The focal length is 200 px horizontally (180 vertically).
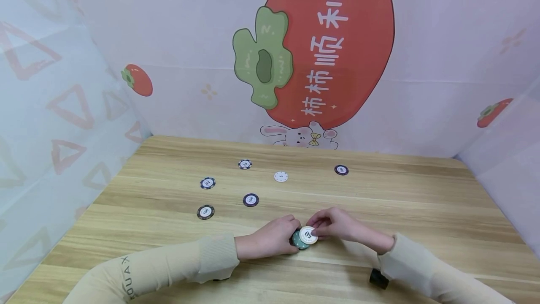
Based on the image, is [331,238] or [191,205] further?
[191,205]

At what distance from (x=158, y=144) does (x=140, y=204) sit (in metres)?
0.223

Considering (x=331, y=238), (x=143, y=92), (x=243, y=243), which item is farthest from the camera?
(x=143, y=92)

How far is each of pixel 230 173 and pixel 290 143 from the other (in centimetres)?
21.5

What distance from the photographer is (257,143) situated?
639 millimetres

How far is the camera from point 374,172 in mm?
571

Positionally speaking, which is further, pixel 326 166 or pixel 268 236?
pixel 326 166

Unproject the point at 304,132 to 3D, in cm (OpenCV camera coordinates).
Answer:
(8.9, -6.6, 60.1)

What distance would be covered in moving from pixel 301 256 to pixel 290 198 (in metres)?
0.147

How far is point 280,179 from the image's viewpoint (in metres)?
0.546

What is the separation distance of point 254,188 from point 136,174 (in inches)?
12.83

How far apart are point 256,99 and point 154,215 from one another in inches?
15.63

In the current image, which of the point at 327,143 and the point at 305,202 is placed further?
the point at 327,143

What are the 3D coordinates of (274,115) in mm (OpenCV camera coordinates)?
(-1, -113, 560)

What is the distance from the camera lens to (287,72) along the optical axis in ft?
1.508

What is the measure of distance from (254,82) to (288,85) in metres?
0.086

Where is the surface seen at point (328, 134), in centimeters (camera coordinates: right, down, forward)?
(15.9, -5.8, 58.9)

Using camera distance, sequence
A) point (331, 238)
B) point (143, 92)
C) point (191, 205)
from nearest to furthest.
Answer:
1. point (331, 238)
2. point (191, 205)
3. point (143, 92)

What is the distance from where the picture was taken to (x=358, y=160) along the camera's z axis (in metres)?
0.596

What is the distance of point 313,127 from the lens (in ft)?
1.891

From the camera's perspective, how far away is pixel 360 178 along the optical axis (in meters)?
0.557

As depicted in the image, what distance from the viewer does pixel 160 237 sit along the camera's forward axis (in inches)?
16.77

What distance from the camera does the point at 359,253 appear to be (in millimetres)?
411
